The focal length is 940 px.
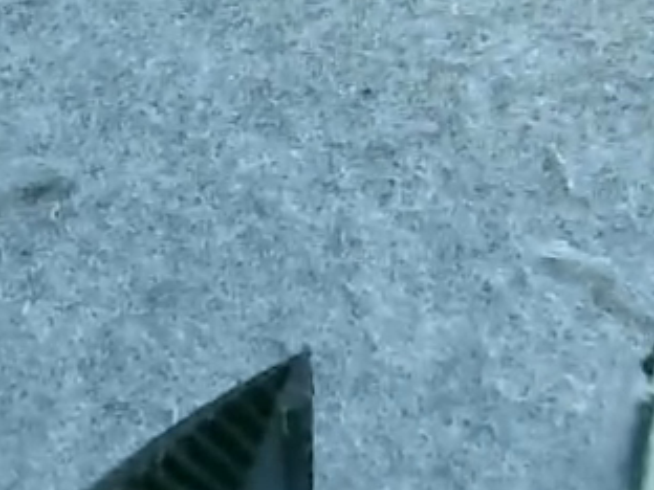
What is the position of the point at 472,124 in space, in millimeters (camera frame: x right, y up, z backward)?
(28, 23, -180)

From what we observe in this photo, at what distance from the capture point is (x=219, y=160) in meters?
0.19

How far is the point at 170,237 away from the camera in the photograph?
0.613 ft

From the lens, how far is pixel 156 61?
20.0 cm

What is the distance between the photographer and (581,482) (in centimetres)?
15.7

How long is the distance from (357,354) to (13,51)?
104 millimetres

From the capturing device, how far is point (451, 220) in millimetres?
175

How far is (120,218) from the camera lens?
7.50 inches

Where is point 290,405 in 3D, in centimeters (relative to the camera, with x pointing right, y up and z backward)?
(-0.5, -2.0, -12.1)

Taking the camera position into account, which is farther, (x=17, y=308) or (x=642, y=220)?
(x=17, y=308)

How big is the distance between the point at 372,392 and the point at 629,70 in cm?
7.7

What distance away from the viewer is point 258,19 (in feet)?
0.65

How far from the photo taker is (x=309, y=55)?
7.57 inches

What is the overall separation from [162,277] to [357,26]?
64 mm

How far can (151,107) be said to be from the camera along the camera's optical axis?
19.7 centimetres

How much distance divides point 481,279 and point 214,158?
0.06 m

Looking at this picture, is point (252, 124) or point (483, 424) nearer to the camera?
point (483, 424)

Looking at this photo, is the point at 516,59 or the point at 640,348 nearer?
the point at 640,348

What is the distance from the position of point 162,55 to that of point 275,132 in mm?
32

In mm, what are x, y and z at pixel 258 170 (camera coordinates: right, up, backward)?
(-14, 15, -187)
